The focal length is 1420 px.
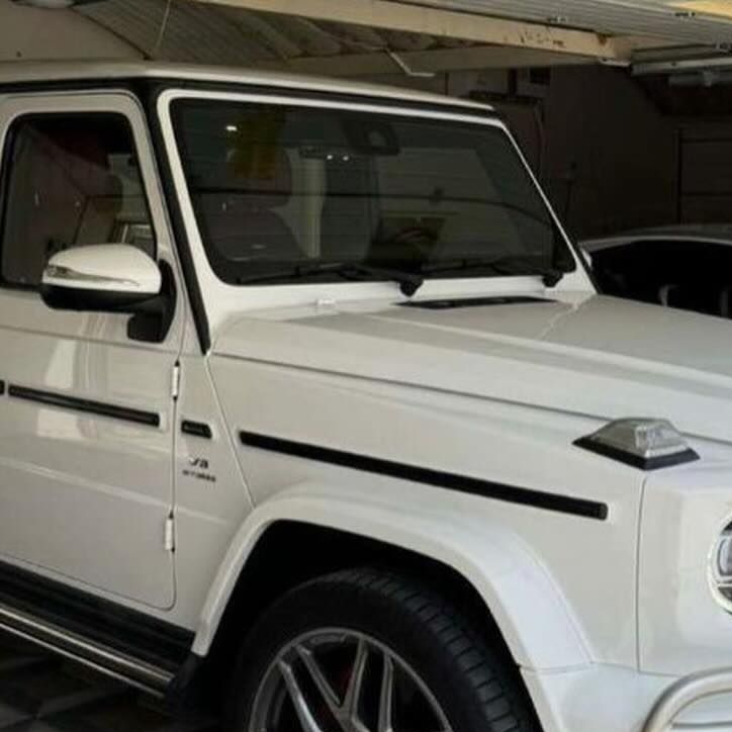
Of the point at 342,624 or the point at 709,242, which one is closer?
the point at 342,624

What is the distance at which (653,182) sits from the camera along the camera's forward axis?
13727mm

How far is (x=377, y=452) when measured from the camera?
119 inches

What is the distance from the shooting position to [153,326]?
11.6 ft

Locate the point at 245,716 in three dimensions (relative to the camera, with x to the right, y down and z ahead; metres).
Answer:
(-0.27, 0.79, 3.15)

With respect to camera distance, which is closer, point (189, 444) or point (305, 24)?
point (189, 444)

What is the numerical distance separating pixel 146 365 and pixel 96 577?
62 cm

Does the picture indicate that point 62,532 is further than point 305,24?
No

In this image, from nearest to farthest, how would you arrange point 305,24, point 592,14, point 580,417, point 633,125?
point 580,417, point 592,14, point 305,24, point 633,125

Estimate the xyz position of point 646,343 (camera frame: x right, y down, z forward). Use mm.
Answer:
(660, -51, 3378)

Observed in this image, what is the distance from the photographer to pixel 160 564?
3.53m

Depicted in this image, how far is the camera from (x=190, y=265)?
350cm

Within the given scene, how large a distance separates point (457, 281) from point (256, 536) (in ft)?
3.86

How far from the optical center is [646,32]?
21.2 ft

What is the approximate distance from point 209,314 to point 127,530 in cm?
61

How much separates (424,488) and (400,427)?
0.15 m

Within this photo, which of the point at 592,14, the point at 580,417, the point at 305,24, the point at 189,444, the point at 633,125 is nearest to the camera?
the point at 580,417

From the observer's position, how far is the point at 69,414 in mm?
3750

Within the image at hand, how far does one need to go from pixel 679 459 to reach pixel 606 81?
1050 cm

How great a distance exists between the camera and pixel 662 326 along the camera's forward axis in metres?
3.70

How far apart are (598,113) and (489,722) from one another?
34.4 feet

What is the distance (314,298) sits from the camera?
3.65m

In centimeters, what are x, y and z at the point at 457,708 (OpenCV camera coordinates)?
(18, 66, 272)
